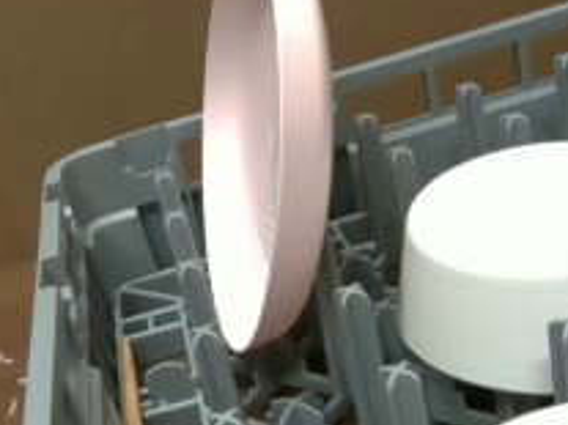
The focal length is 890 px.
Distance of the point at x=245, y=15 from the lens? I need it in cm. Digits only.
=> 42.5
What depth does the camera see the point at x=157, y=281 at? I need it in cm. Digits only.
=> 50.5
From where the camera sits, does the point at x=541, y=349 lie nearer than the point at x=176, y=176? (yes/no)
=> yes
Which lies at the greater depth: the point at x=234, y=248 or the point at x=456, y=69?
=> point at x=456, y=69
If I'm looking through this camera, how far away is the point at x=245, y=171? I need it in cm. Digits only.
=> 44.7
